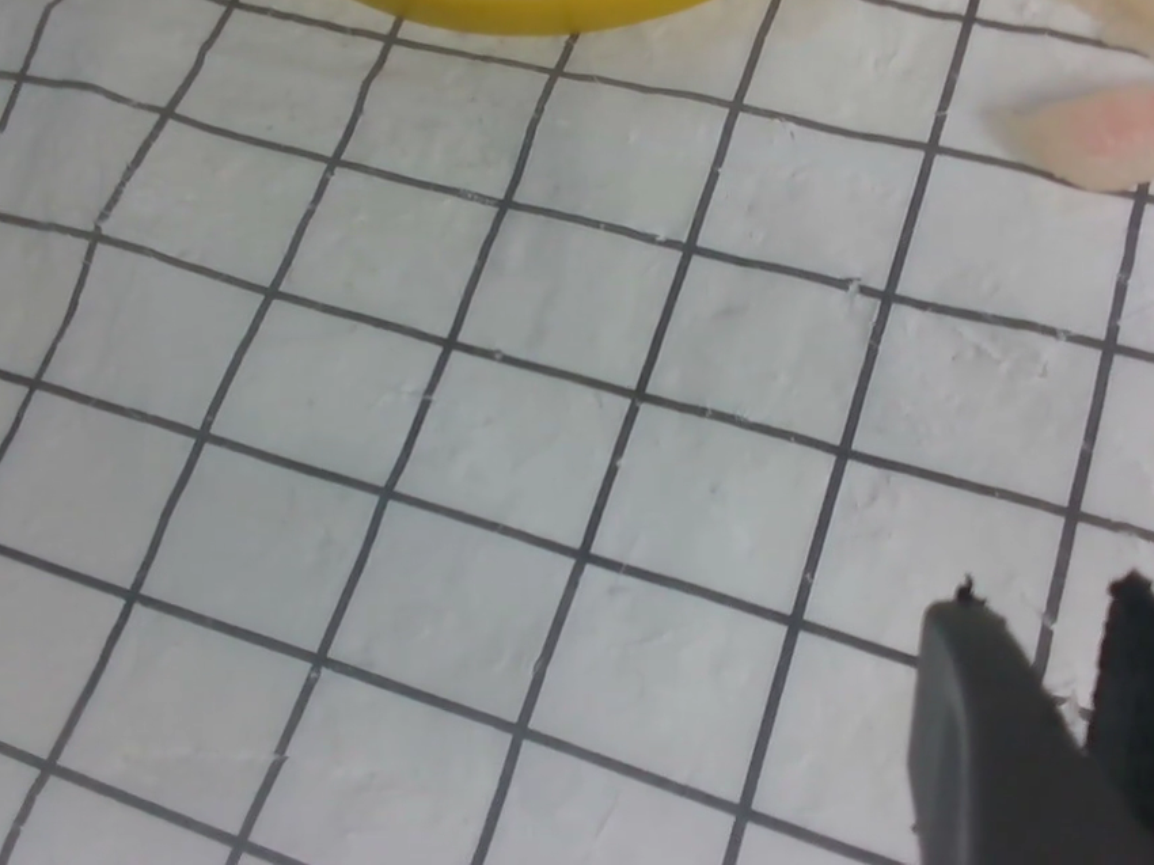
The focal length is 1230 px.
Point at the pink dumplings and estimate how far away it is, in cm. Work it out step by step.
Location: (1109, 131)
Edges: (1095, 91), (1117, 192)
Span in the image = √((1117 − 1095)² + (192 − 91)²) = 103 px
Physical span ≈ 2.6 cm
Depth = focal length × physical span ÷ span in the image = 1230 × 2.6 ÷ 103 = 31.0 cm
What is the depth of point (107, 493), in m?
0.302
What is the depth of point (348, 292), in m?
0.313
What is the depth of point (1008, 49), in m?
0.310
